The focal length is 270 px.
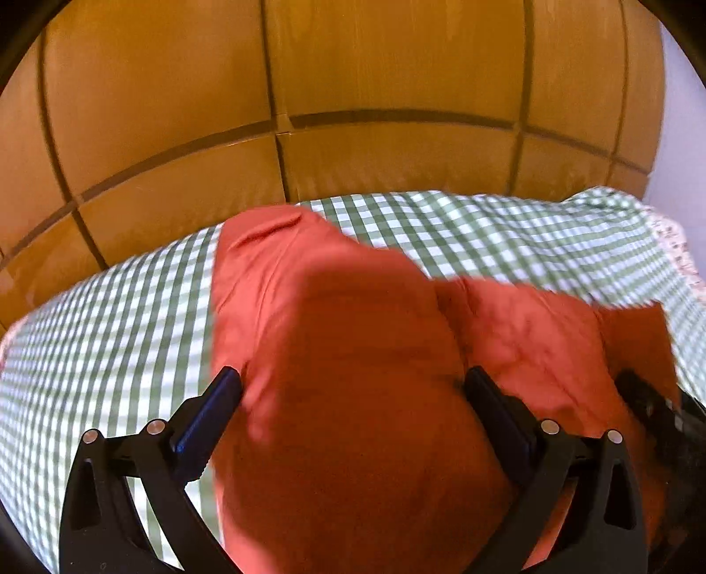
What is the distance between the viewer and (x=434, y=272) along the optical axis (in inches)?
10.35

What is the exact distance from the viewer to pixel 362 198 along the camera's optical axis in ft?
1.176

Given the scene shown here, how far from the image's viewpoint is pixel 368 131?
293 mm

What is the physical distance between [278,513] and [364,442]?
3.9 centimetres

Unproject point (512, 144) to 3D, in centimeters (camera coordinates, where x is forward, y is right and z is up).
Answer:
(33.6, 25.6, 24.1)

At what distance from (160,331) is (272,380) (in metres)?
0.207

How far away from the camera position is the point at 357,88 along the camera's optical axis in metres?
0.249

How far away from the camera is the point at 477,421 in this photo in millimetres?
90

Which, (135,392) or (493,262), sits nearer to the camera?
(135,392)

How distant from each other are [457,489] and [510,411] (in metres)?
0.032

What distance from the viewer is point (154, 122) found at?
8.17 inches

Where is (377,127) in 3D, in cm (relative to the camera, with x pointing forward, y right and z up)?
(29.1, 2.7, 20.6)

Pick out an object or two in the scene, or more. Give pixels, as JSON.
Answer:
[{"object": "green-checked bedcover", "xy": [110, 336]}, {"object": "orange-red garment", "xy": [344, 353]}]

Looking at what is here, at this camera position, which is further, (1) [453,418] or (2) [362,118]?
(2) [362,118]

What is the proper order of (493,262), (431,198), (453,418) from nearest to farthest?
(453,418), (493,262), (431,198)

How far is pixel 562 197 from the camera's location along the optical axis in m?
0.437

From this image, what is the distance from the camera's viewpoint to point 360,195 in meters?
0.363

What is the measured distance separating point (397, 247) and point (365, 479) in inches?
9.82
